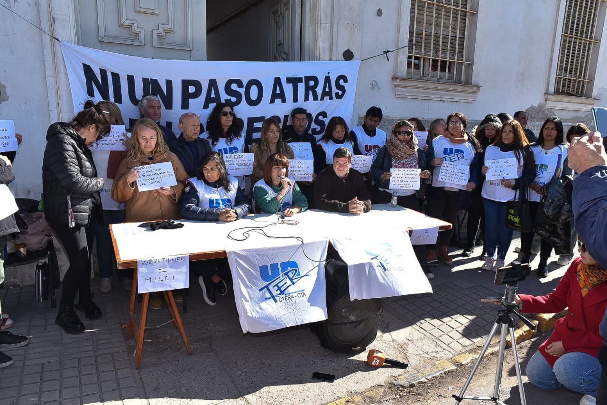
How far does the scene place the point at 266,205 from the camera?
13.5ft

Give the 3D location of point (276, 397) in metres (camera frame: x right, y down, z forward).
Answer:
(-0.19, 1.36, 3.00)

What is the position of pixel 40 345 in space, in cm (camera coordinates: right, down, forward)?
(-214, 116, 350)

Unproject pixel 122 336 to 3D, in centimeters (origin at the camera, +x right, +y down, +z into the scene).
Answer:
(-155, 114, 369)

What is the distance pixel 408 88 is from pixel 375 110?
87.8 inches

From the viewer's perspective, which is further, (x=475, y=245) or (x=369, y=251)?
(x=475, y=245)

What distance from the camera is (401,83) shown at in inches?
286

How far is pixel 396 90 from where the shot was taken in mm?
7301

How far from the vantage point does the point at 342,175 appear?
4438 millimetres

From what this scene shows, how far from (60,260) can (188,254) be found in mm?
2744

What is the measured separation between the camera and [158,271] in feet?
9.56

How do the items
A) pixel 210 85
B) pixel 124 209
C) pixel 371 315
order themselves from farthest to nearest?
pixel 210 85, pixel 124 209, pixel 371 315

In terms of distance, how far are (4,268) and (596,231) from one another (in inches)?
203

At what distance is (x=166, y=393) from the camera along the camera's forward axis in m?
2.96

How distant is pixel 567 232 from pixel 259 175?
363 cm

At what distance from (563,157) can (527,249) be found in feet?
4.00

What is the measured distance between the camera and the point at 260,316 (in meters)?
3.11

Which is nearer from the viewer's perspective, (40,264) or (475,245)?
(40,264)

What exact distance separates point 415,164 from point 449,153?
587mm

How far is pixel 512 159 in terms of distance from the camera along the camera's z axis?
4.93 metres

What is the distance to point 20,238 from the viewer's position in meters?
3.95

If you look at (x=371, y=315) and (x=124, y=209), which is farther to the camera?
(x=124, y=209)

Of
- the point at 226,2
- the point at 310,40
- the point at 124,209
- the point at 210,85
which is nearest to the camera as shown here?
the point at 124,209
